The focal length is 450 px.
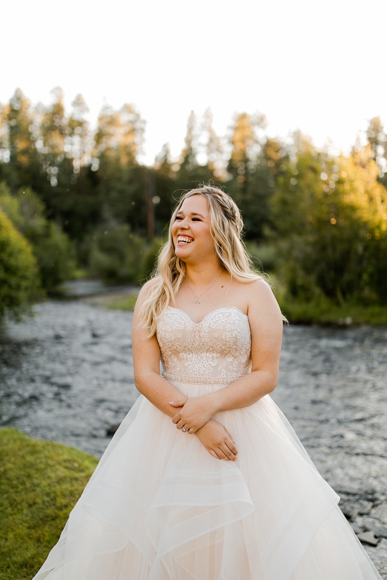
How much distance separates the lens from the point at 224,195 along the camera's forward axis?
2.95 metres

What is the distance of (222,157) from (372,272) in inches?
1379

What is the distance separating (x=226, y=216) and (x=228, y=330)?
769 mm

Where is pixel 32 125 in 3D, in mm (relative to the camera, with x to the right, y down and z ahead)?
(-14065, -14318, 39062)

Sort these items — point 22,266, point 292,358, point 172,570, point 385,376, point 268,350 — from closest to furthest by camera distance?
point 172,570 → point 268,350 → point 385,376 → point 292,358 → point 22,266

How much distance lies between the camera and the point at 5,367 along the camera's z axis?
11633 millimetres

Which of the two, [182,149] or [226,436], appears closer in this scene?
[226,436]

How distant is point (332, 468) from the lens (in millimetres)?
5688

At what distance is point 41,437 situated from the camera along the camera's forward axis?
6.98 m

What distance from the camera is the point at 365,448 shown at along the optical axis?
6391 millimetres

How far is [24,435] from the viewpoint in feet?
20.0

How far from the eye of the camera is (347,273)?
19.1 metres

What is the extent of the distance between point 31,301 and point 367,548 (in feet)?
51.2

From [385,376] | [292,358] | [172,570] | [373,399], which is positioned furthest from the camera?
[292,358]

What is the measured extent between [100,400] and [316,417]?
4.16 m

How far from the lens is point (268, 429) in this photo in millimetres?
2570

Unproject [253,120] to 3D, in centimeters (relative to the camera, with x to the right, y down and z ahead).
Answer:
(675, -1904, 5028)

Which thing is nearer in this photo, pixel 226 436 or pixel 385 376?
pixel 226 436

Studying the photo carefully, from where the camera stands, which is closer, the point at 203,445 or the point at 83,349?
the point at 203,445

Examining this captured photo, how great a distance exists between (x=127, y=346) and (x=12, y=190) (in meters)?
23.7

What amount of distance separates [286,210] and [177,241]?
25.2m

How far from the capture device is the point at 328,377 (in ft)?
34.4

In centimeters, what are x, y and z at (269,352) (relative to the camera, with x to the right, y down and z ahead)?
(45, 37, 263)
